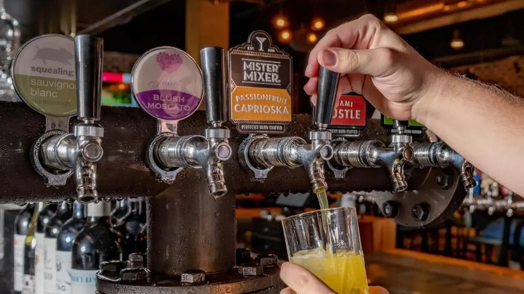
> How long is the mister mixer badge located at (x=260, y=86)?
A: 12.4 cm B: 21.1 cm C: 7.2 cm D: 4.2 cm
A
> Let's figure out how wide the round tap badge located at (x=47, y=75) is.
A: 4.6 cm B: 2.3 cm C: 18.5 cm D: 9.2 cm
D
> Quick one: is the mister mixer badge located at (x=260, y=86) under 15 cm wide?
A: Yes B: No
A
